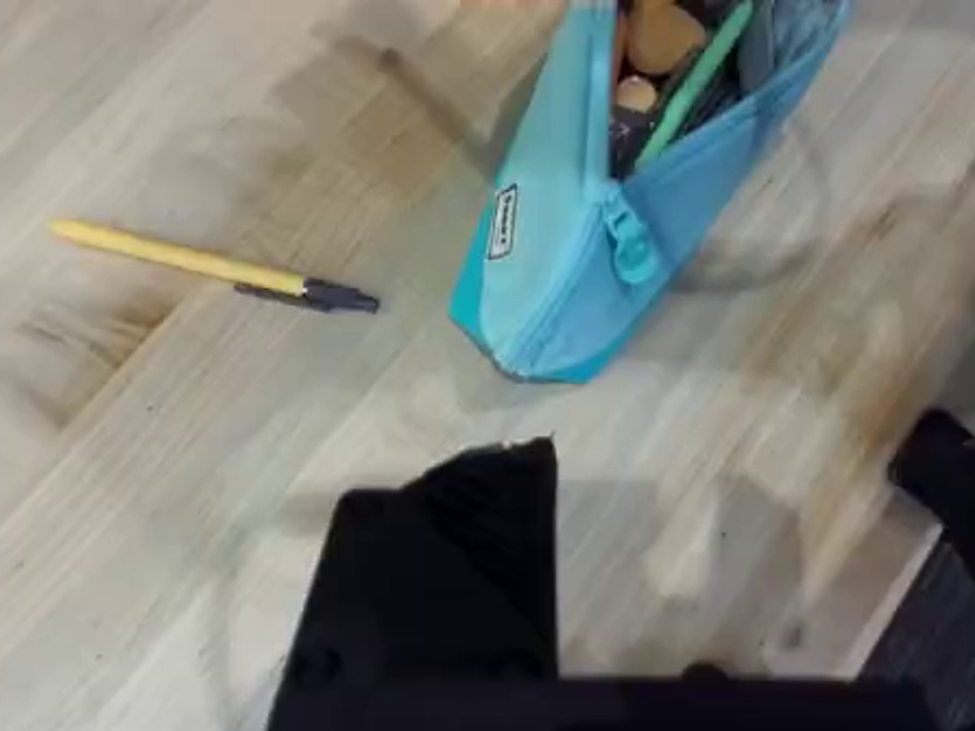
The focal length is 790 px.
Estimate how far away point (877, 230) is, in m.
0.423
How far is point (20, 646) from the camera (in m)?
0.329
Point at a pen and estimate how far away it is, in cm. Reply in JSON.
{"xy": [217, 269], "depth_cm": 36.0}
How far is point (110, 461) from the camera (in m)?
0.347
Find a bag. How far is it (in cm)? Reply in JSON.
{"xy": [598, 221], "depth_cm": 29.6}
